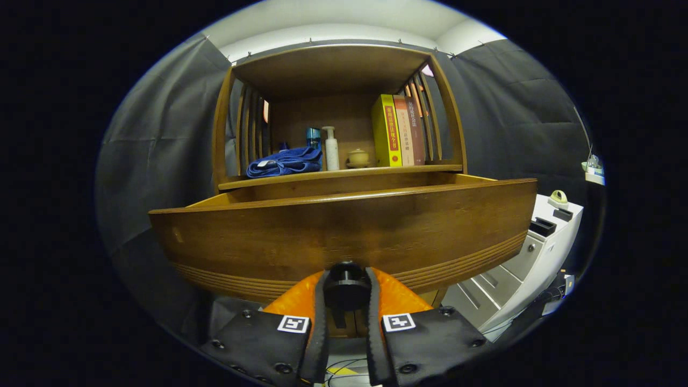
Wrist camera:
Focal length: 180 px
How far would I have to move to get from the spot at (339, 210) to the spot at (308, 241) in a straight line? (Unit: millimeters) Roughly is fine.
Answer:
39 mm.
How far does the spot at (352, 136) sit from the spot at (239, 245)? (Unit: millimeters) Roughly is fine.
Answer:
653 mm.
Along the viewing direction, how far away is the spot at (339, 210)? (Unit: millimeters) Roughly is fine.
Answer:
135 mm.
